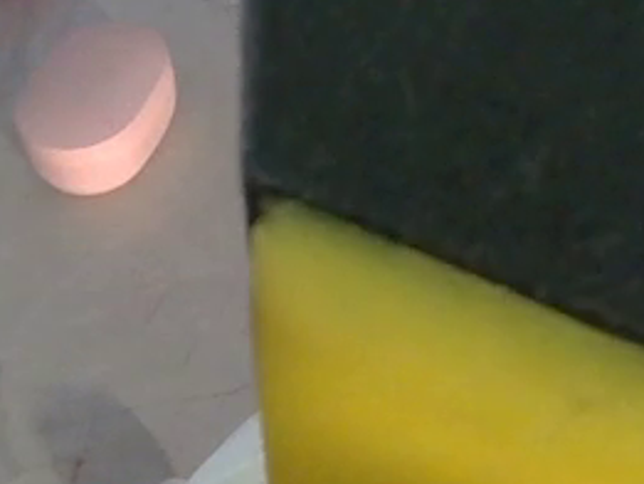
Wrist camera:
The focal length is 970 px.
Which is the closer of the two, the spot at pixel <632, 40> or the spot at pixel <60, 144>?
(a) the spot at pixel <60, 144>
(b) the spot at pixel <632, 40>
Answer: (b)
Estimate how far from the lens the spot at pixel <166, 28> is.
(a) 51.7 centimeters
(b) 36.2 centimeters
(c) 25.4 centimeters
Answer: (b)
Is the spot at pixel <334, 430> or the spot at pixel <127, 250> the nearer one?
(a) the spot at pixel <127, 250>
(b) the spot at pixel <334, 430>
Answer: (b)
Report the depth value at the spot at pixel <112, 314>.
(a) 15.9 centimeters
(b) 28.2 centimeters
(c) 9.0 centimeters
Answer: (b)
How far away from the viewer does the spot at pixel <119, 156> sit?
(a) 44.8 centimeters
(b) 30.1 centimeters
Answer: (b)
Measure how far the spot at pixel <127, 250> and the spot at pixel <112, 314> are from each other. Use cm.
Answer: 2.4 centimeters
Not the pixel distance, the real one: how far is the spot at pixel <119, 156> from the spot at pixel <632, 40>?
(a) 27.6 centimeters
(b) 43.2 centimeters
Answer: (a)
